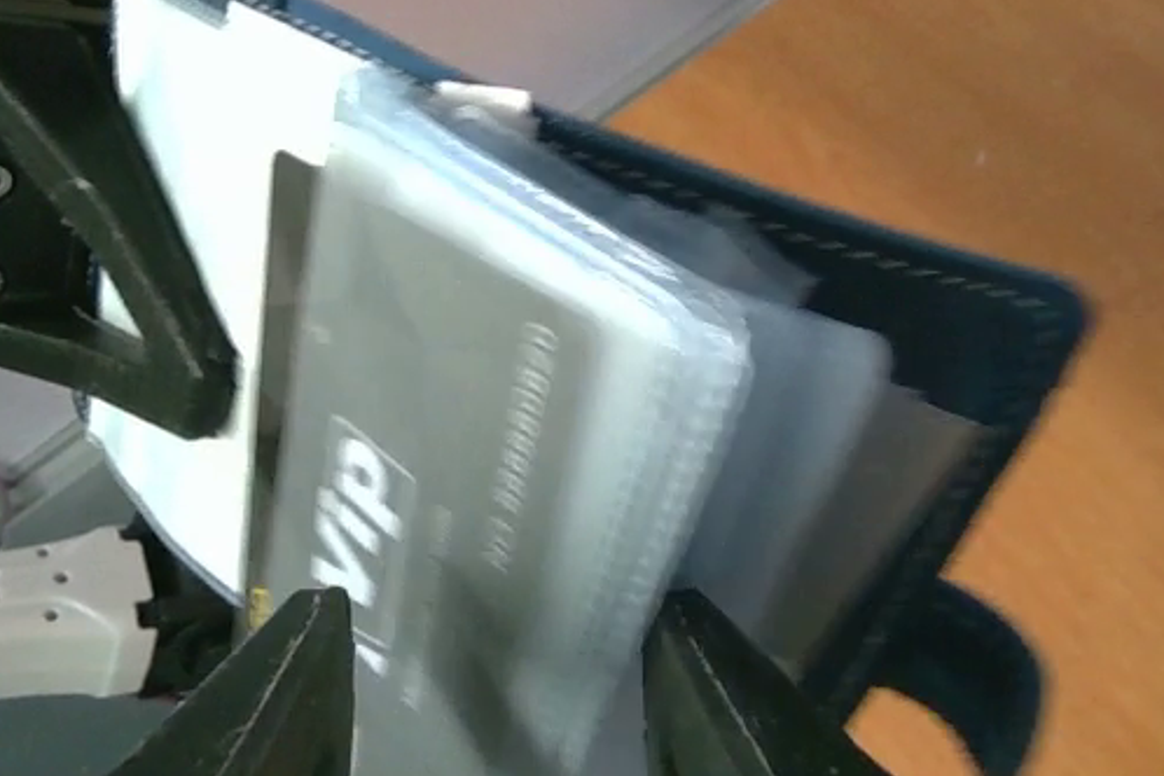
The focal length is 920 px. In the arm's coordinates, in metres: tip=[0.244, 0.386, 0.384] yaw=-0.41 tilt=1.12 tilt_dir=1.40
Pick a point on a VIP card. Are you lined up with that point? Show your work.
VIP card: pixel (377, 529)
Going straight down, the gripper lands at: (497, 636)
Offset right in the picture ≈ -0.015 m
Offset up in the picture ≈ 0.014 m
Picture right, in the arm's axes = (cos(yaw), sin(yaw)) = (cos(-0.41), sin(-0.41)) = (0.917, -0.399)
Picture up, in the arm's axes = (-sin(yaw), cos(yaw)) = (0.399, 0.917)
Move = offset right × picture right + offset up × picture up = -0.015 × (0.917, -0.399) + 0.014 × (0.399, 0.917) = (-0.008, 0.019) m
Target = tip + move = (0.244, 0.386) + (-0.008, 0.019) = (0.236, 0.405) m
Distance to move = √((-0.008)² + 0.019²) = 0.021 m
Lined up (within 0.02 m)? 0.021 ≥ 0.02, so no
